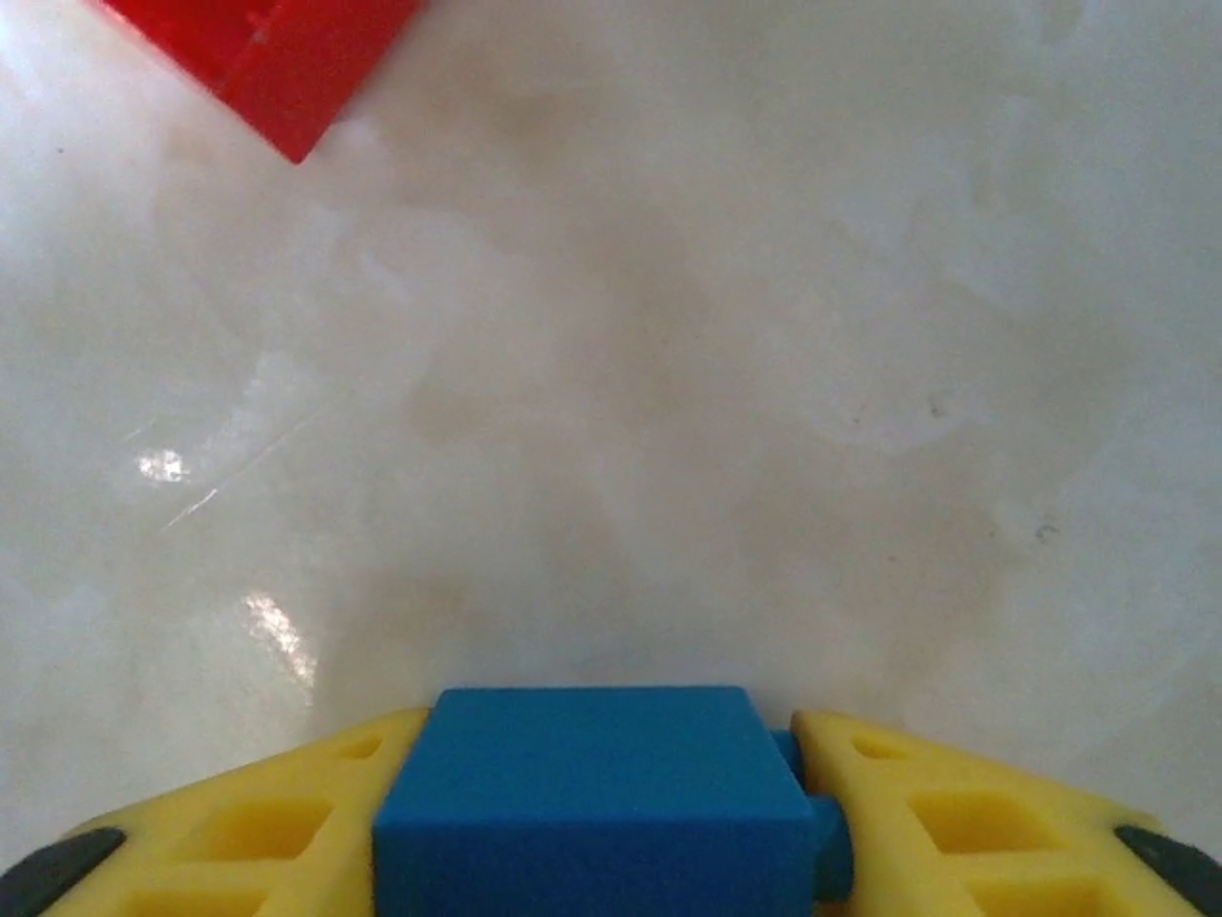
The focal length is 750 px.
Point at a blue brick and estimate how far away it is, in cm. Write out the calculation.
Position in the image: (594, 822)
Opposite edges: (384, 802), (808, 802)
Span in pixels = 808 − 384 = 424 px
True span ≈ 3.8 cm
Depth = focal length × true span / span in pixels = 750 × 3.8 / 424 = 6.7 cm
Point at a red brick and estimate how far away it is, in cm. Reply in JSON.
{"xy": [266, 60], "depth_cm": 7.7}
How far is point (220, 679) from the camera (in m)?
0.092
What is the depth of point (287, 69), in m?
0.079
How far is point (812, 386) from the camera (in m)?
0.093
